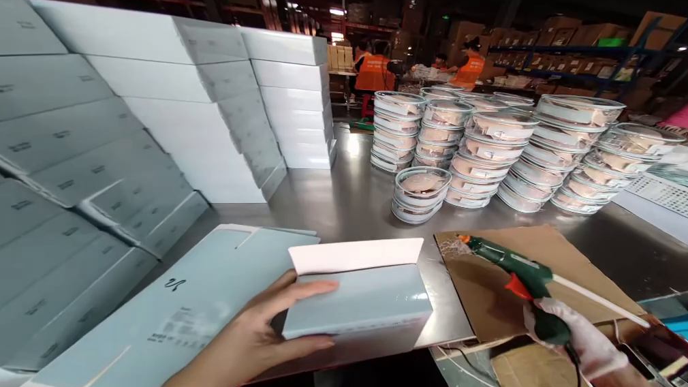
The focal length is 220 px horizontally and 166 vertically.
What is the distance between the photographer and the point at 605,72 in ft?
6.181

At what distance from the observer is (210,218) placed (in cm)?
67.4

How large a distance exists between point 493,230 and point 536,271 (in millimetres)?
193

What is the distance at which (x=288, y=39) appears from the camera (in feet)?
1.460

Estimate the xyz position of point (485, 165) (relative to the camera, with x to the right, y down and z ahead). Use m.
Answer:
(0.338, -0.089, 0.456)

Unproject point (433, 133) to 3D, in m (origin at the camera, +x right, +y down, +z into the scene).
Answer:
(0.237, -0.217, 0.534)

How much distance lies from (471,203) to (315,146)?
106.8 cm

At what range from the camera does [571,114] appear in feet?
1.048

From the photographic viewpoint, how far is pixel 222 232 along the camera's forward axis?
1.759 ft

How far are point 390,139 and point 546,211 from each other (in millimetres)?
584

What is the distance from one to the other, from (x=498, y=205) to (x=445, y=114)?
40.1 cm

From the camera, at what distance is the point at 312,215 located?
969mm

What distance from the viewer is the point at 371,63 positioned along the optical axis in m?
2.658

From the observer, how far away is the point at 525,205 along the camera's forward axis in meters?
0.520

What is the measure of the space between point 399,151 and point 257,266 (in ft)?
1.705

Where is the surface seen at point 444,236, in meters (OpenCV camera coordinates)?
(0.232, 0.137, 0.483)

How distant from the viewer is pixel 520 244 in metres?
0.431
